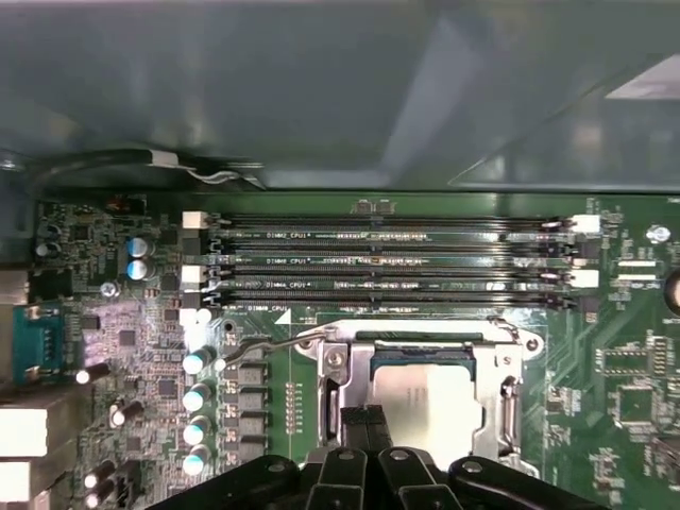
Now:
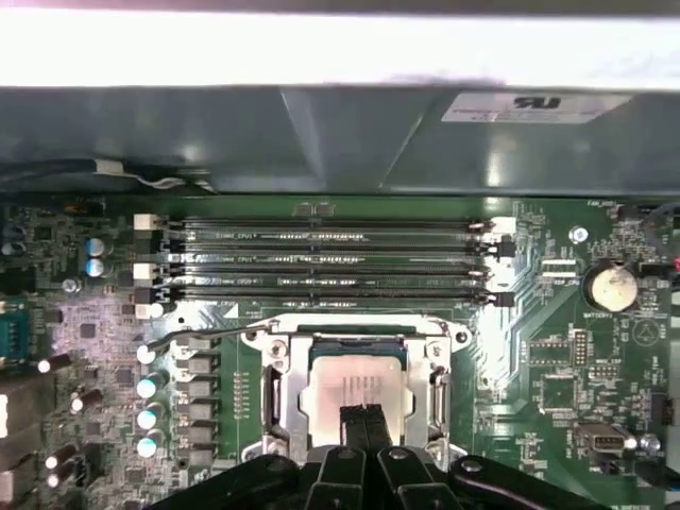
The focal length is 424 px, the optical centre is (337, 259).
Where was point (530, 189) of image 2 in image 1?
[607, 185]
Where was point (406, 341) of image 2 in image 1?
[474, 349]
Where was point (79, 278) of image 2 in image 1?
[118, 282]
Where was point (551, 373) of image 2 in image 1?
[629, 384]
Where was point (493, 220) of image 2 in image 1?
[572, 218]
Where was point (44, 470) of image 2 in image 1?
[80, 488]
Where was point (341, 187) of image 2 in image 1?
[407, 182]
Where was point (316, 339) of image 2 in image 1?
[376, 347]
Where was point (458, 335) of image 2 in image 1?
[529, 342]
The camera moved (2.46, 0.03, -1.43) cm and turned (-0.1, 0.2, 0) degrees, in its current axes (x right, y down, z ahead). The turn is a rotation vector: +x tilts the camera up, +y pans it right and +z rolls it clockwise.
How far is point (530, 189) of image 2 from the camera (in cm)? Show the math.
Match in image 1: (607, 185)
Lens distortion: small
Corrected for the turn = (607, 185) rotated by (0.1, -0.2, 0) degrees = (605, 184)
Shift in x = 605 - 530 = 75 px
Pixels from centre = 605 - 337 = 268 px
Depth = (focal length * move right - pixels from centre * move ahead) / shift = (424 * 2.46 - 268 * (-1.43)) / 75 = (1043.04 - (-383.24)) / 75 = 1426.28 / 75 = 19.0 cm
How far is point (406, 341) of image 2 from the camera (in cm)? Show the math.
Match in image 1: (474, 349)
Lens distortion: small
Corrected for the turn = (474, 349) rotated by (0.1, -0.2, 0) degrees = (472, 348)
Shift in x = 472 - 406 = 66 px
Pixels from centre = 472 - 337 = 135 px
Depth = (focal length * move right - pixels from centre * move ahead) / shift = (424 * 2.46 - 135 * (-1.43)) / 66 = (1043.04 - (-193.05)) / 66 = 1236.09 / 66 = 18.7 cm
